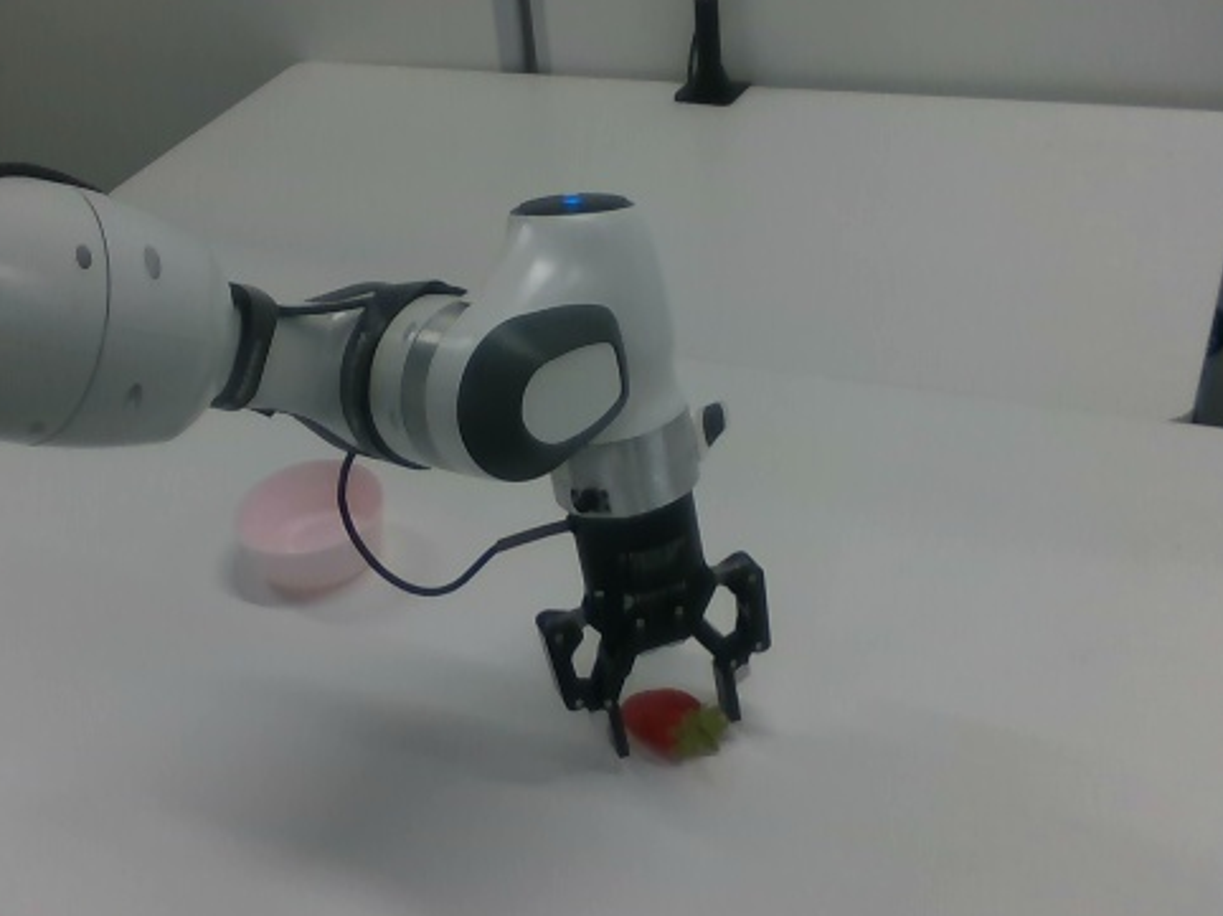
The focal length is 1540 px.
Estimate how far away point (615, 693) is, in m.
0.942
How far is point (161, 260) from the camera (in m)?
0.628
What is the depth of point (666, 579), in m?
0.896
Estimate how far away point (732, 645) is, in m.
0.953
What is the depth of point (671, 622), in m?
0.936
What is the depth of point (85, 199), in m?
0.631
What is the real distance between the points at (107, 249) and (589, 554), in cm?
38.8
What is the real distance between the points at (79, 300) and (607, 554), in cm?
39.2
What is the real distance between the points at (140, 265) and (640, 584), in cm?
39.2
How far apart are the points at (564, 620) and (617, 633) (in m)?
0.033
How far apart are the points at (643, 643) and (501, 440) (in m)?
0.221
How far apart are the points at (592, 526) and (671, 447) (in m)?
0.068
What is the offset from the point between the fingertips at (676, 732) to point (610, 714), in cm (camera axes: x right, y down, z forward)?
-4.4, -1.6, -2.3
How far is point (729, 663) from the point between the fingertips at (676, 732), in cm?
6.0
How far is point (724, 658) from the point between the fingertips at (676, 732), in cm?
6.2
